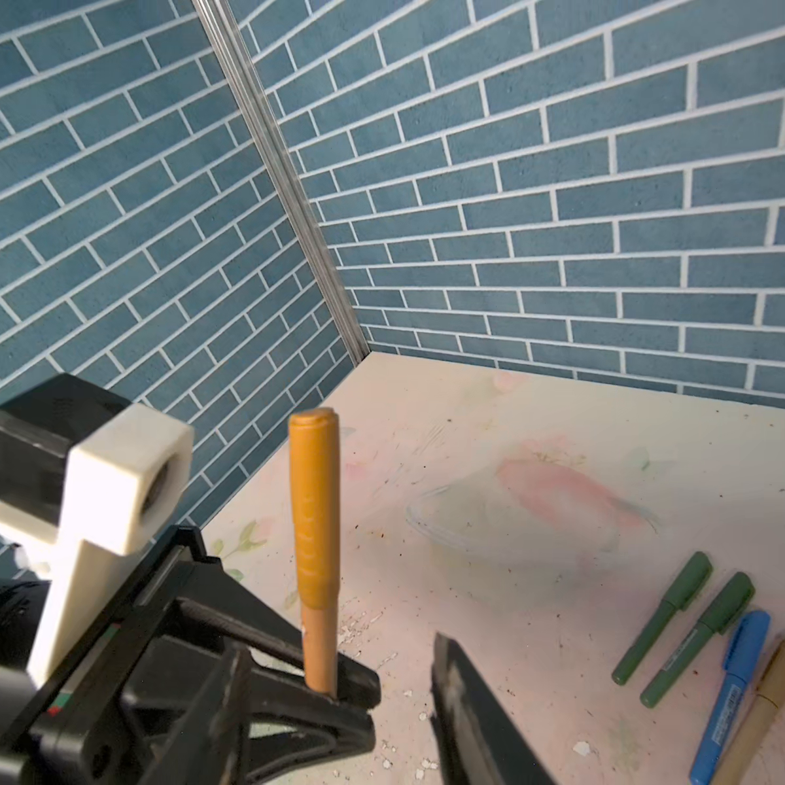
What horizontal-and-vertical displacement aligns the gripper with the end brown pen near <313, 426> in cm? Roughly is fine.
Left 0 cm / up 4 cm.
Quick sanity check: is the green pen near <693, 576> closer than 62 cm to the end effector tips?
Yes.
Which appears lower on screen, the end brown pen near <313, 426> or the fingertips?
The fingertips.
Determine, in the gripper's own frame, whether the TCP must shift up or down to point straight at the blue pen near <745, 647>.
Down.
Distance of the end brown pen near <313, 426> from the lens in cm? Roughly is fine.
10 cm.
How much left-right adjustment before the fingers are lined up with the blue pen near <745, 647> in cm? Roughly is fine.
Right 32 cm.
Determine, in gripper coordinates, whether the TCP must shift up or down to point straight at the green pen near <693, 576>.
Down.
